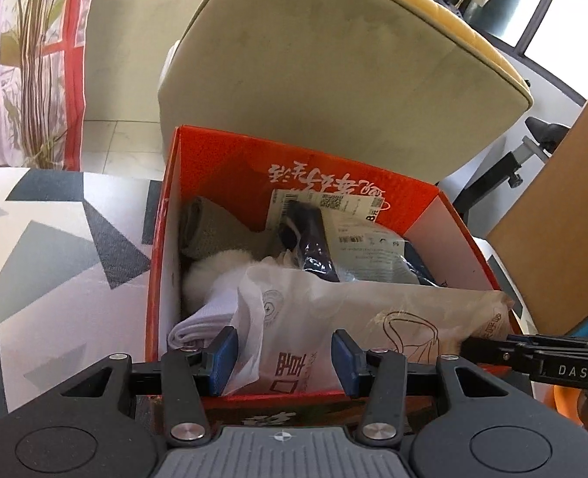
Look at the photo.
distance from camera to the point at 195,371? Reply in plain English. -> The range from the camera to the point at 195,371 is 0.091 metres.
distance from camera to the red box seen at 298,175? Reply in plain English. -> The range from the camera to the red box seen at 298,175 is 0.313 metres.
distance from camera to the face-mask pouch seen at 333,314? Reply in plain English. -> The range from the camera to the face-mask pouch seen at 333,314 is 0.166 metres.
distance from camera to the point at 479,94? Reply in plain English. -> The range from the camera to the point at 479,94 is 0.289 metres.
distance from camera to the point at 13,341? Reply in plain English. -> The range from the camera to the point at 13,341 is 0.186 metres.
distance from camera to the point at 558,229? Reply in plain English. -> The range from the camera to the point at 558,229 is 0.504 metres.
